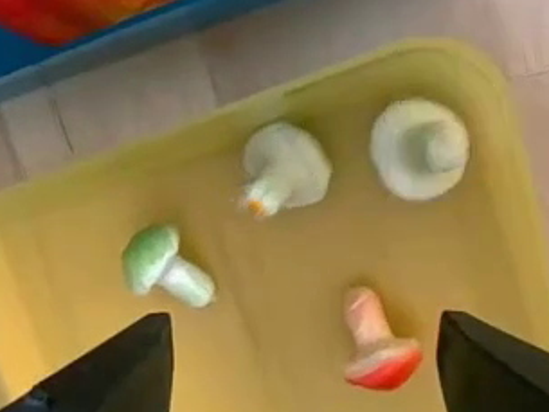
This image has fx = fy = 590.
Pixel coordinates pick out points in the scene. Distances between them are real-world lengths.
### What's the length of the vector from point column 494, row 277 to point column 119, row 96?
Straight line: 15.2 cm.

### How long would a straight line from point column 54, row 236 to point column 218, row 40 be?
Best guess: 11.1 cm.

### How far off is point column 218, row 40 from whoever took this picture?
Around 20.8 cm.

